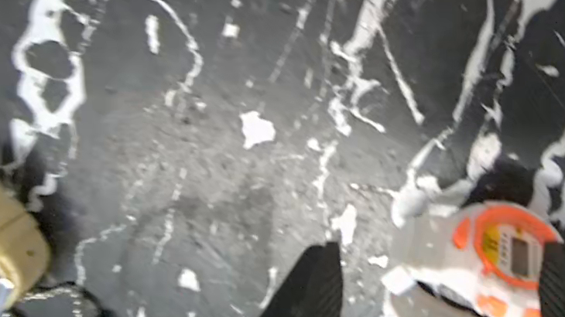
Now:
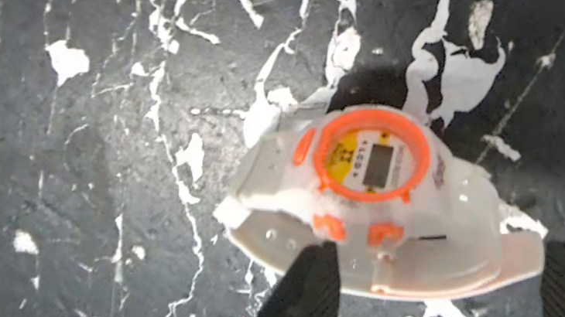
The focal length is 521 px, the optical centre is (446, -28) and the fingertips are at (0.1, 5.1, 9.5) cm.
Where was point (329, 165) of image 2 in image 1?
[483, 251]
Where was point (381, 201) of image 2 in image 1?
[534, 290]
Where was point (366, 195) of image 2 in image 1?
[519, 283]
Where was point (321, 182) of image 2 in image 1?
[484, 266]
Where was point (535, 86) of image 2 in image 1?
out of view
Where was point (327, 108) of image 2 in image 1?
[466, 199]
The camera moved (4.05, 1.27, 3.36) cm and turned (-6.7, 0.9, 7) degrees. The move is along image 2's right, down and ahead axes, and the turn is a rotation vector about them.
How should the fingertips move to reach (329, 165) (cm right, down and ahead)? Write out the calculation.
In image 1: (483, 251)
Lens distortion: small
With the camera's turn undone = (483, 251) rotated by (6.7, -0.9, -7) degrees = (501, 171)
Shift in x = 501 - 329 = 172 px
Pixels from centre = 501 - 446 = 55 px
Depth = (focal length * move right - pixels from centre * move ahead) / shift = (521 * 4.05 - 55 * 3.36) / 172 = (2110.05 - 184.8) / 172 = 1925.25 / 172 = 11.2 cm
Right of the camera ~ -2.5 cm
Down from the camera ~ 3.9 cm
From the fingertips = (right, down, depth) - fingertips = (-2.5, 3.9, 11.2) - (0.1, 5.1, 9.5) = (-2.6, -1.2, 1.7) cm
Would the fingertips close on that exact spot? no
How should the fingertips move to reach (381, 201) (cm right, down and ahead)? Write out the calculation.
In image 1: (534, 290)
Lens distortion: small
With the camera's turn undone = (534, 290) rotated by (6.7, -0.9, -7) degrees = (553, 200)
Shift in x = 553 - 381 = 172 px
Pixels from centre = 553 - 446 = 107 px
Depth = (focal length * move right - pixels from centre * move ahead) / shift = (521 * 4.05 - 107 * 3.36) / 172 = (2110.05 - 359.52) / 172 = 1750.53 / 172 = 10.2 cm
Right of the camera ~ -1.3 cm
Down from the camera ~ 4.2 cm
From the fingertips = (right, down, depth) - fingertips = (-1.3, 4.2, 10.2) - (0.1, 5.1, 9.5) = (-1.4, -0.9, 0.7) cm
Would the fingertips close on that exact spot? maybe
